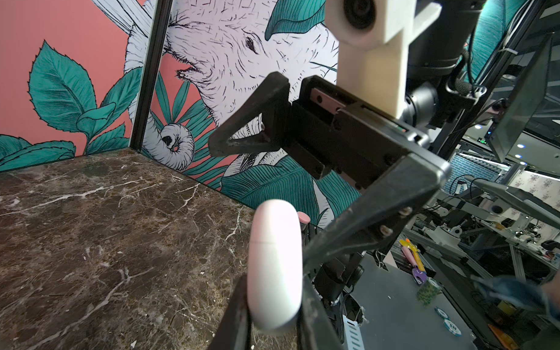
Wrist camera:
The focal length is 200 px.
Which is nearer in depth, the surface at (448, 55) or the surface at (287, 7)?
=> the surface at (448, 55)
What's farther from the viewpoint: the surface at (446, 84) or the surface at (288, 255)?
=> the surface at (446, 84)
What is the distance between the surface at (288, 255) and the surface at (505, 40), measured point to point? No need to be exact.
=> roughly 90 cm
Checking: how far is the surface at (505, 40) from my camera right now? No need to be exact.
=> roughly 59 cm
I need to know: is the surface at (88, 140) nearer the camera than the surface at (400, 158) is? Return a boolean.
=> false
